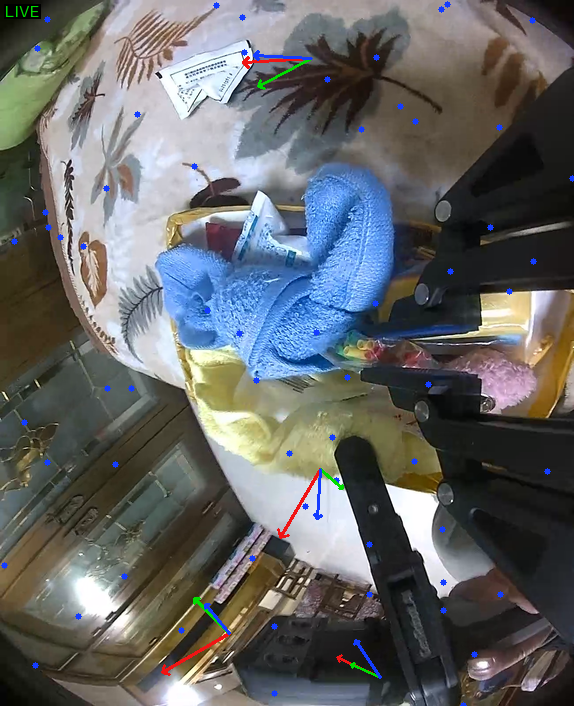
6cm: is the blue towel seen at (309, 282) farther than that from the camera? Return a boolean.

True

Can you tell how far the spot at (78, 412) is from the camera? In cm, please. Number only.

81.1

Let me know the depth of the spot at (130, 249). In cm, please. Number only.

25.8

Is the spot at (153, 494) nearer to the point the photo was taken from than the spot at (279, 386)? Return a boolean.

False

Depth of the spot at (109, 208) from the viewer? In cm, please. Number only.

24.5

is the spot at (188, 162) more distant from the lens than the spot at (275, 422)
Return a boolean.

True

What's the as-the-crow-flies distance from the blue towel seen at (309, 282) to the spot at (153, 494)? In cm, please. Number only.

156.6

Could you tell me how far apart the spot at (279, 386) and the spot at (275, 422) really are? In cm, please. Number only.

2.1

